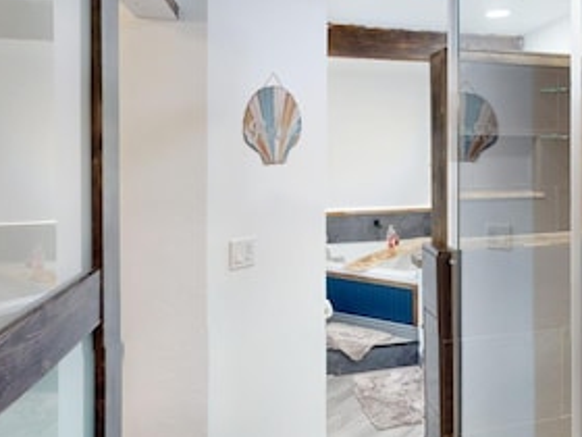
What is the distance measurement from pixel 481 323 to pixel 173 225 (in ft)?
3.95

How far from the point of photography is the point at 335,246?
5661 millimetres

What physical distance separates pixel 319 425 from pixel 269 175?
1.20m

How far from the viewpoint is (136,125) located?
7.99 feet

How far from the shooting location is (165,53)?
8.09ft

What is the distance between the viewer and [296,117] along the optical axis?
111 inches

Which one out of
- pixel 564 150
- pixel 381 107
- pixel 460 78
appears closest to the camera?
pixel 564 150

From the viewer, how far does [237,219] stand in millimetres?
2558

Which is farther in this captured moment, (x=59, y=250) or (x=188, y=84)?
(x=188, y=84)

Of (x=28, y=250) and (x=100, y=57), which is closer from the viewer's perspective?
(x=28, y=250)

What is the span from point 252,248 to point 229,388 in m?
0.56

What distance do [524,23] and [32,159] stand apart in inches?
56.4

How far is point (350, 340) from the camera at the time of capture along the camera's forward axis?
4707 millimetres

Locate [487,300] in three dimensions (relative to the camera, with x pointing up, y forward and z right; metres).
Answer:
(-0.24, 1.79, 0.59)

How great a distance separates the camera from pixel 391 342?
464 cm

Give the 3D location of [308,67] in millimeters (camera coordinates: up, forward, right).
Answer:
(659, 2886, 97)

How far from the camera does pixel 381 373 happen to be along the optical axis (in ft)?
14.7

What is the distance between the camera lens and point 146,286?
7.99 feet

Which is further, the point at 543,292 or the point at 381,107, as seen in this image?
the point at 381,107

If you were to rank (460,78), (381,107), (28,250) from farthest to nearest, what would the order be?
(381,107) → (460,78) → (28,250)

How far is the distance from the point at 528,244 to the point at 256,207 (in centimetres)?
124

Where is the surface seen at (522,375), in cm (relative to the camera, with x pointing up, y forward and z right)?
(-46, 175, 69)

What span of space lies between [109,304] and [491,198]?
1.16 meters
